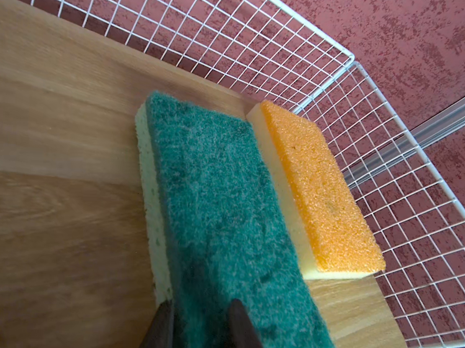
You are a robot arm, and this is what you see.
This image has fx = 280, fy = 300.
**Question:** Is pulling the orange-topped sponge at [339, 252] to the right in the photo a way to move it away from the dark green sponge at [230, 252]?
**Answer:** Yes.

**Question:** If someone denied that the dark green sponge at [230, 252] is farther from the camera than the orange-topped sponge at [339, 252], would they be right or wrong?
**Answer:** Right.

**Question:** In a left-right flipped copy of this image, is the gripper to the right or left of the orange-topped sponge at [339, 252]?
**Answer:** Right.

